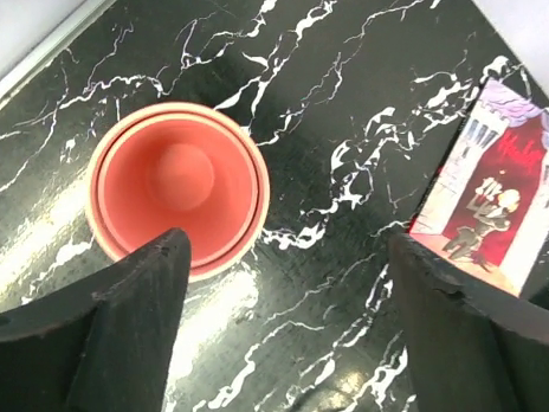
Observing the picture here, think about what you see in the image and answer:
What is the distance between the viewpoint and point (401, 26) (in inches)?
15.59

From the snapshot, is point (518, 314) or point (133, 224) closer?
point (518, 314)

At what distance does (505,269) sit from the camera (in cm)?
43.2

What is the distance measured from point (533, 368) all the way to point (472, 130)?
1.289 ft

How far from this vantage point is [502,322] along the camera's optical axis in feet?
0.249

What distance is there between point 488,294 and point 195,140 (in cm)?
17.1

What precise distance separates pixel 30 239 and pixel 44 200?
0.032m

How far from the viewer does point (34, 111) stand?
35.5cm

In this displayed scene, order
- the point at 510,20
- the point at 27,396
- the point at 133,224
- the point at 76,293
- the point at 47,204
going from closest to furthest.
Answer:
1. the point at 27,396
2. the point at 76,293
3. the point at 133,224
4. the point at 47,204
5. the point at 510,20

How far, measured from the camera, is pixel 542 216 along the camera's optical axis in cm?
43.2

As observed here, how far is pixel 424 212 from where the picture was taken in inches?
16.39

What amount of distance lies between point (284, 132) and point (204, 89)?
2.95 inches

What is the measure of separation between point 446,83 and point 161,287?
370 mm

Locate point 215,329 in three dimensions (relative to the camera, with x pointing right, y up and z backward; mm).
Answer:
(-49, -104, -400)

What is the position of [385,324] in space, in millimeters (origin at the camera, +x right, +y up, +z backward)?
(102, -109, -427)

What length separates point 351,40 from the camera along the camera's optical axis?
0.390 meters

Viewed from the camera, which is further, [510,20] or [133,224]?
[510,20]

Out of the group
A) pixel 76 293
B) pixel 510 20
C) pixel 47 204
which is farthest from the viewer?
pixel 510 20

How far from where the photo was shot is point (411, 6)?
39.5 centimetres

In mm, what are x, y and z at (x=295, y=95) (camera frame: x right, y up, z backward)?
(18, 94, -387)

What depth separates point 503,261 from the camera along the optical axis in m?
0.431

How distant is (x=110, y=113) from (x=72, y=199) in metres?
0.074

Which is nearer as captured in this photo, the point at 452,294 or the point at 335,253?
the point at 452,294
